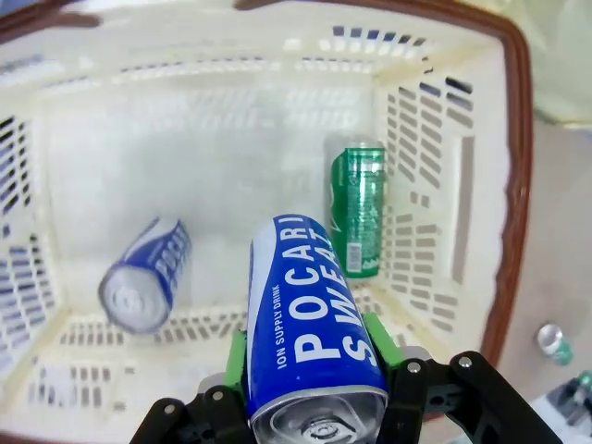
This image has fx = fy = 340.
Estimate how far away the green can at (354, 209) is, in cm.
33.4
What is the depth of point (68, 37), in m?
0.123
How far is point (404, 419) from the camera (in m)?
0.075
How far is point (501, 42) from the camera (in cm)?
14.2
